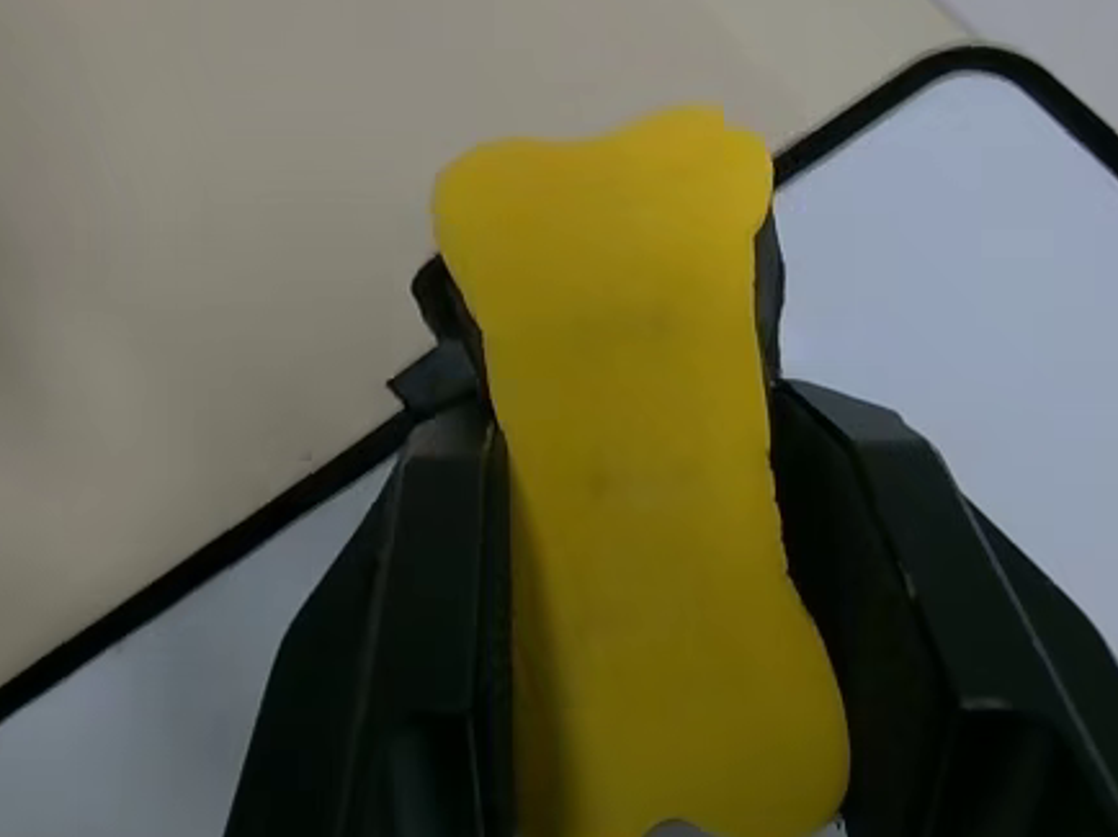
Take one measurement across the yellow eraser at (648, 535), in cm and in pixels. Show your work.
Real size ≈ 5.8 cm
Opposite edges: (595, 137), (687, 821)
Apparent size = √((687 - 595)² + (821 - 137)²) = 690 px
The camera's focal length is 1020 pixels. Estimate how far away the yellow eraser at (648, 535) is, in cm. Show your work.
Depth = focal length · real size / apparent size = 1020 · 5.8 / 690 = 8.6 cm
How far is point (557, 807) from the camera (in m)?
0.076
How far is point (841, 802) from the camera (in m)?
0.075
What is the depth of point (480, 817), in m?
0.064
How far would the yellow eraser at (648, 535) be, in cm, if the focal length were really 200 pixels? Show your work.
Depth = focal length · real size / apparent size = 200 · 5.8 / 690 = 1.7 cm
